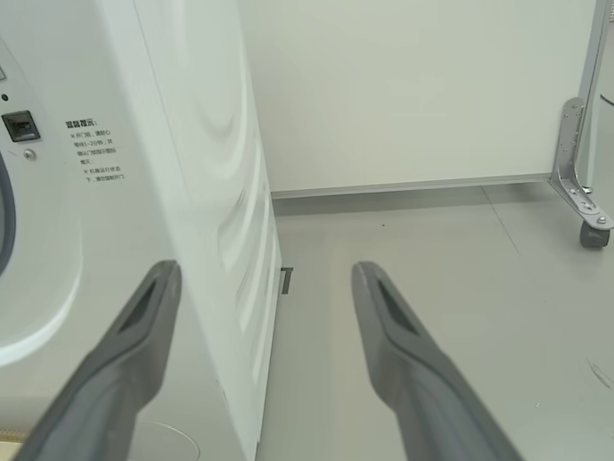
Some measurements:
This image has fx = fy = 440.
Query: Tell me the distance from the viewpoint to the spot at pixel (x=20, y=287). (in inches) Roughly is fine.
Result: 15 inches
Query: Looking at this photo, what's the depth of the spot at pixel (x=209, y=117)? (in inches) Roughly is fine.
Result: 18 inches
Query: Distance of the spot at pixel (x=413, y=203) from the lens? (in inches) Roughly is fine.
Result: 43 inches
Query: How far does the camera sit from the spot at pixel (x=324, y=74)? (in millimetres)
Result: 870 millimetres
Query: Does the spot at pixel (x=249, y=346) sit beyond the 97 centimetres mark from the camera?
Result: nope
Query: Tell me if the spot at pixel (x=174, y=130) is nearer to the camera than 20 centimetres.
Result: nope
